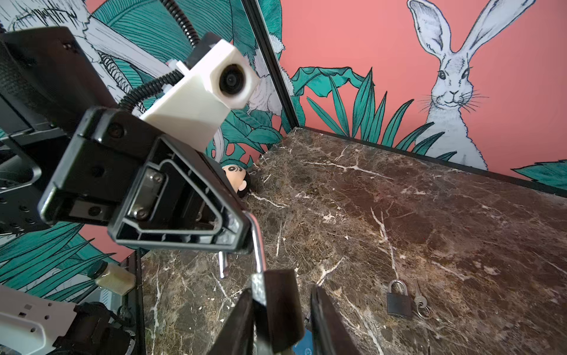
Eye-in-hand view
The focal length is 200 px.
[request] How far into the scene is point column 278, row 151, counting from the camera?
[reply] 74.0 centimeters
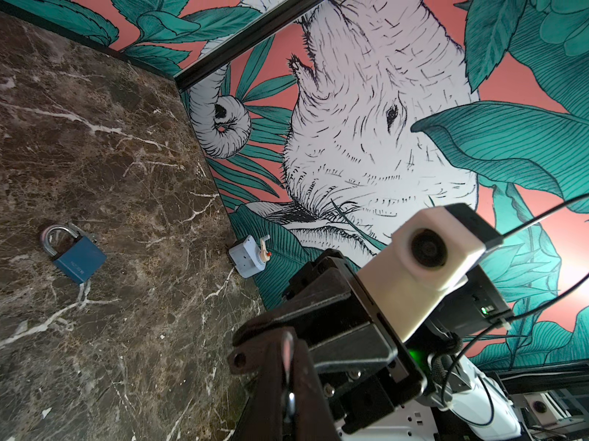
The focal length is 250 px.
[request] How far into the scene is point column 81, row 273, counting from the camera?
[reply] 29.8 centimeters
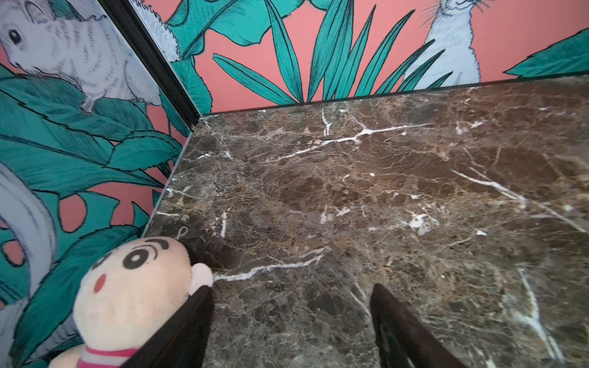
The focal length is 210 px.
[request] How far into the scene is point column 480, row 101, counting from the camera?
[reply] 34.5 centimeters
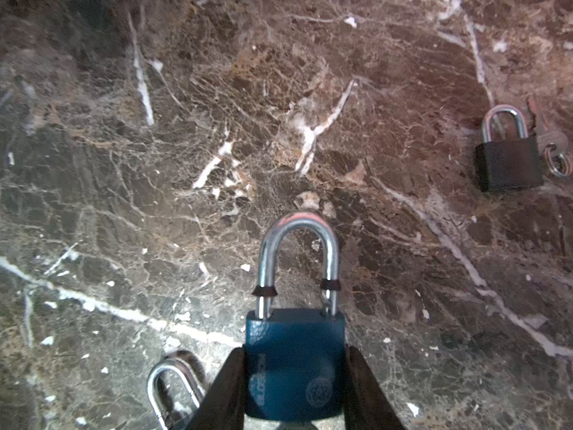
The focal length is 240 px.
[request] How far into the scene is point column 383, row 129, counting from the camera?
[reply] 16.3 centimeters
